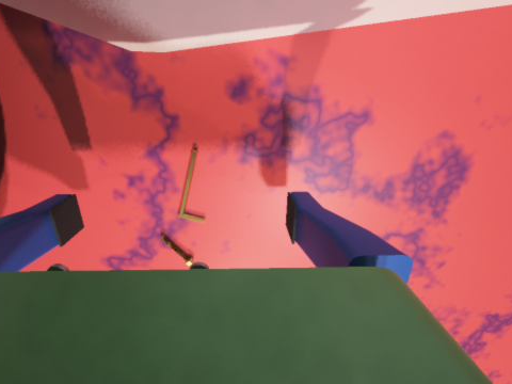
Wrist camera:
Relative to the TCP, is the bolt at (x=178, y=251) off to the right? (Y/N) N
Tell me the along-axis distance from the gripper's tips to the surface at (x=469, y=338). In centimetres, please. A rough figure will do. 3 centimetres forward.
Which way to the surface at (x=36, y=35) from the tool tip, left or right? I'd say left.
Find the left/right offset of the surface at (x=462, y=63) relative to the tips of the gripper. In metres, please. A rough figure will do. 0.13 metres to the right, approximately.
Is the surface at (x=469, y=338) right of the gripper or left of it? Hmm, right.
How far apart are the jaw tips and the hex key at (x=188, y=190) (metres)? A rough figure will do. Around 0.02 metres, I'd say.
